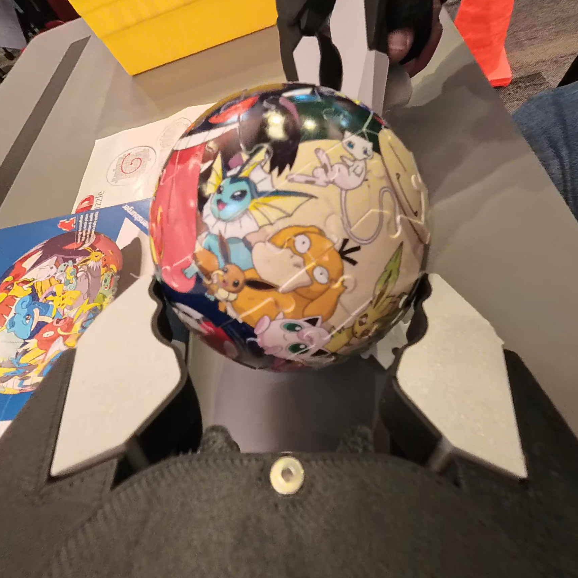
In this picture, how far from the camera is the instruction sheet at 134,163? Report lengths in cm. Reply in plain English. The estimated depth of the instruction sheet at 134,163 from the camera is 32.2 cm.
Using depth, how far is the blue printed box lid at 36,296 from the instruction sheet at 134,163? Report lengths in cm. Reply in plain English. distance from the blue printed box lid at 36,296 to the instruction sheet at 134,163 is roughly 20.0 cm
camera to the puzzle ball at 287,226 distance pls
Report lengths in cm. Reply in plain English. The camera sees the puzzle ball at 287,226 at a depth of 7.9 cm.
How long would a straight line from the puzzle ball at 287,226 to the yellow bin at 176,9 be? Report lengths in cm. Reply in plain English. The distance of the puzzle ball at 287,226 from the yellow bin at 176,9 is about 45.7 cm.
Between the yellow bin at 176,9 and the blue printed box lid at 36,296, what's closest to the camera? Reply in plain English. For the yellow bin at 176,9 versus the blue printed box lid at 36,296, closer to the camera is the blue printed box lid.
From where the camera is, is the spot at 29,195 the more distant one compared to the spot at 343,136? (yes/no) yes
